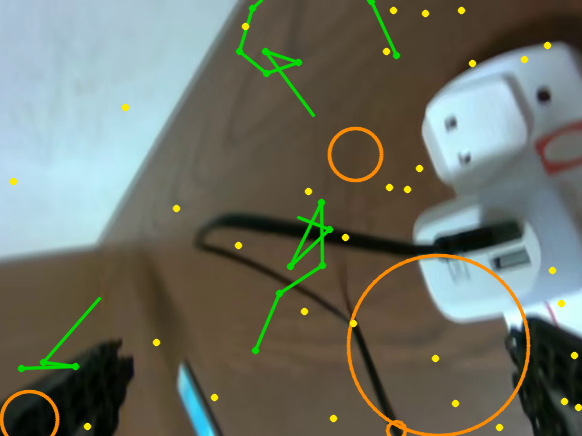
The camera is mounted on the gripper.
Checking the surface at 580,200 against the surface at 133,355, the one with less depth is the surface at 580,200.
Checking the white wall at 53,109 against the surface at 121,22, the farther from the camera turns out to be the white wall at 53,109.
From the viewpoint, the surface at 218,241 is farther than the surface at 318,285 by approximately 0.147 m.
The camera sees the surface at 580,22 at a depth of 0.163 m.
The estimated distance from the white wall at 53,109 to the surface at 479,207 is 0.503 m.
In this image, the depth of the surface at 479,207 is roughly 0.149 m.
